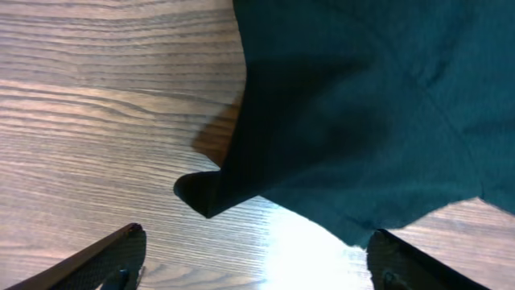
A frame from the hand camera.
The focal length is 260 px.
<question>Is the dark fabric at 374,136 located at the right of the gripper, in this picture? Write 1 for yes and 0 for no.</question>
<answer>1</answer>
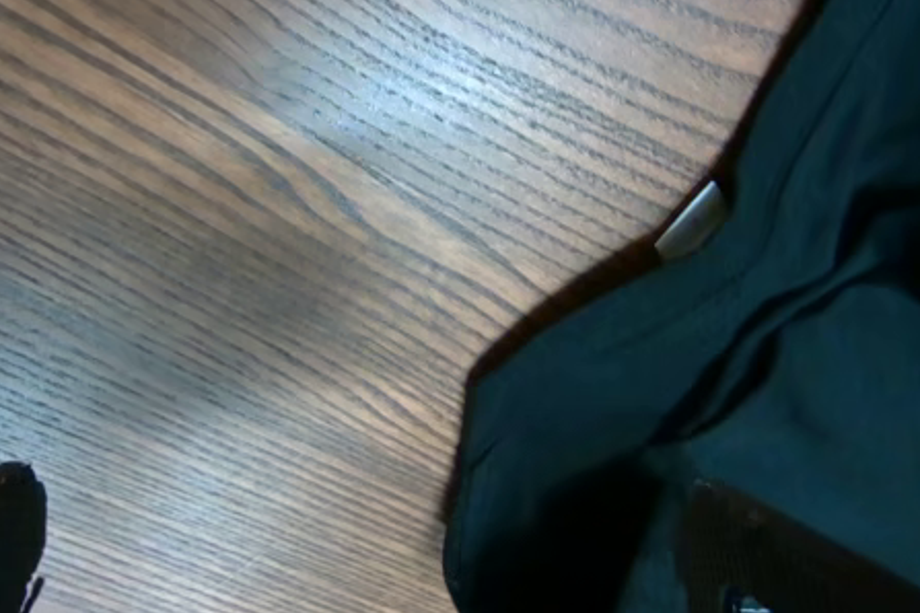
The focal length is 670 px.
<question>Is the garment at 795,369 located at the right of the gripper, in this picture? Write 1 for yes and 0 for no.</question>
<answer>1</answer>
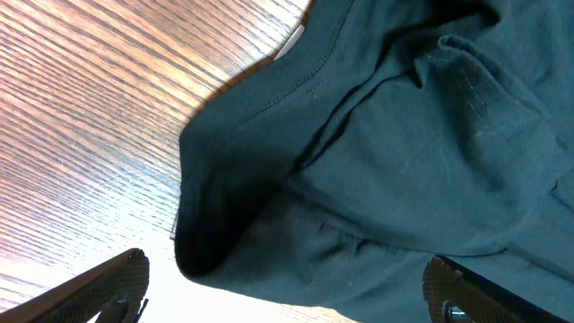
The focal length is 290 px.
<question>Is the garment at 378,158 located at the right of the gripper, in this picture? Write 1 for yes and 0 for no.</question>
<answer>1</answer>
